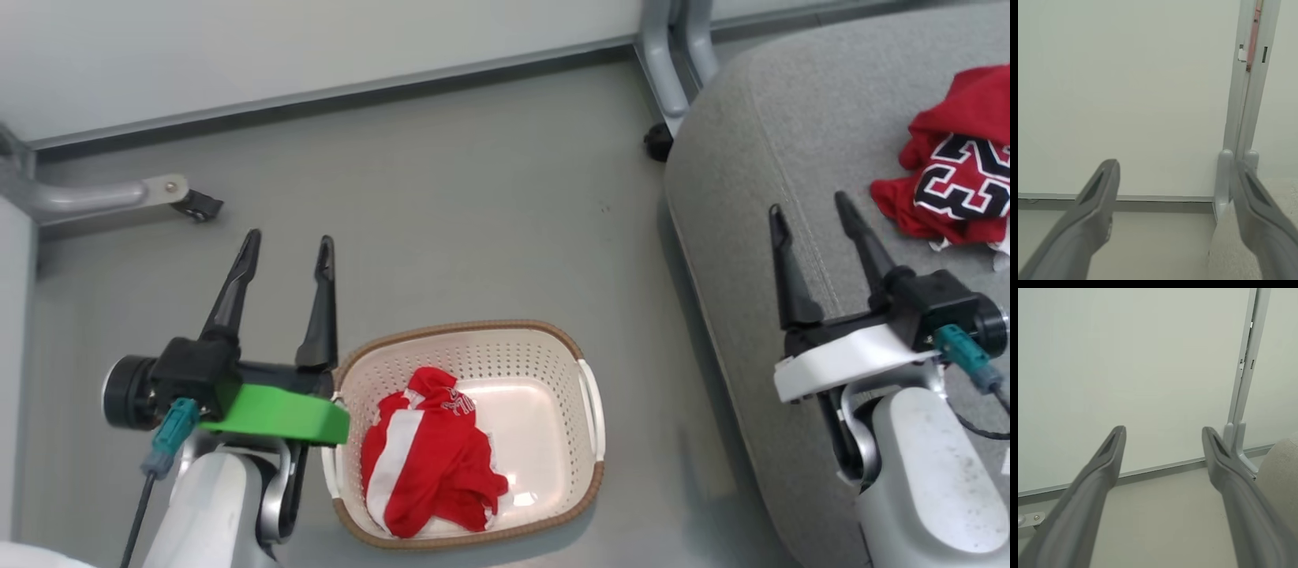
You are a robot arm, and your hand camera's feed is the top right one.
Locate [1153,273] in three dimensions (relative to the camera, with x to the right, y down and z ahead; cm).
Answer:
(-1.1, 32.1, 64.9)

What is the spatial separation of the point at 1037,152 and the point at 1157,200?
0.357m

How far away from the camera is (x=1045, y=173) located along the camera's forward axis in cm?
77.4

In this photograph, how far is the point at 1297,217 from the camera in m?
0.338

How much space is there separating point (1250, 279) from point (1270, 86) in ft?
1.561

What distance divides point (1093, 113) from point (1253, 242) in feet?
2.119

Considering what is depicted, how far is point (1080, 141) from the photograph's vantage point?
72.8cm

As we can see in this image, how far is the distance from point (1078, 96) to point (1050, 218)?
1.281 ft

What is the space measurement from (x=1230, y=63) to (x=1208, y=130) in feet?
0.561

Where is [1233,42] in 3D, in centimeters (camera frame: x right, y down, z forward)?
(16.7, -21.7, 61.3)

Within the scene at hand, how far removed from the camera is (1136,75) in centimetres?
65.0

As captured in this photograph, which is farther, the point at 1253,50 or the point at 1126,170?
the point at 1126,170

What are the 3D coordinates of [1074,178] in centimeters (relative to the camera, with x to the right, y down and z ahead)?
(-23.4, 10.8, 77.8)

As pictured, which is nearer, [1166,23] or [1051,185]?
[1166,23]

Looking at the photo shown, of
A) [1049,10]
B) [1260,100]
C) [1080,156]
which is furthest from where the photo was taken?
[1080,156]

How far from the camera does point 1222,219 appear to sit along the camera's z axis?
450 mm

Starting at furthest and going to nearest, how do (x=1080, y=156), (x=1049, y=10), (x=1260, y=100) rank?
(x=1080, y=156) → (x=1260, y=100) → (x=1049, y=10)

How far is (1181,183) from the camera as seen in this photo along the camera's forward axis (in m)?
0.778

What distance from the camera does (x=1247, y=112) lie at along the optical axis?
26.85 inches

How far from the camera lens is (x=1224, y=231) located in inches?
16.04

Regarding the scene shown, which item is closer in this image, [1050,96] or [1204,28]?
[1204,28]

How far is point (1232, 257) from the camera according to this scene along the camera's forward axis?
1.152ft

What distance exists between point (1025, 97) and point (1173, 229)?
1.712 ft
